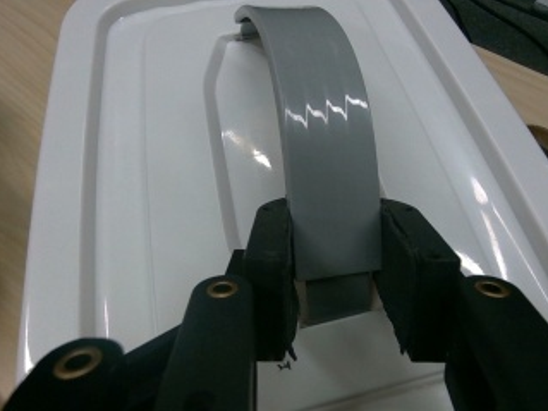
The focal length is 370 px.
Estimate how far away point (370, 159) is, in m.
0.10
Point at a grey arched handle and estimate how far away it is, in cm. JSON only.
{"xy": [322, 98], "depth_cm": 10.1}
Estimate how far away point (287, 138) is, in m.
0.10
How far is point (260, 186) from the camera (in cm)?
19.4
